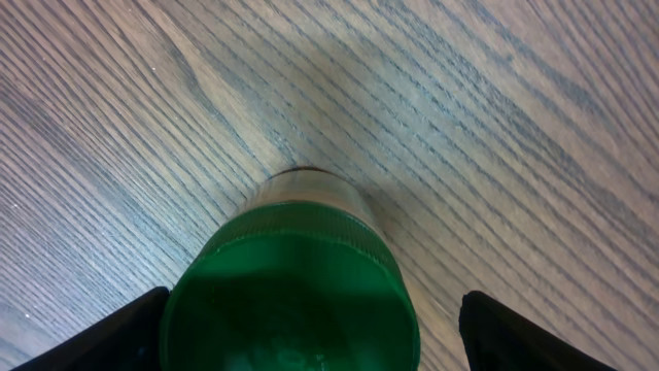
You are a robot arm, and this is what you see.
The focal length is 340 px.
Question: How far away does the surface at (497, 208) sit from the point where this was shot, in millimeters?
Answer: approx. 163 millimeters

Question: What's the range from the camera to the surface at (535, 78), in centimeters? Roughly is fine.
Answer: approx. 15 centimeters

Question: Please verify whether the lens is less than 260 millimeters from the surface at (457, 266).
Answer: yes

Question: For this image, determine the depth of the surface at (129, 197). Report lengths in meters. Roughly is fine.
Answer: approx. 0.16 meters

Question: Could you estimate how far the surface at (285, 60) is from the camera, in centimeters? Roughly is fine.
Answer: approx. 15 centimeters

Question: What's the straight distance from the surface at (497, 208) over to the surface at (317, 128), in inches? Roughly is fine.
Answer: approx. 4 inches

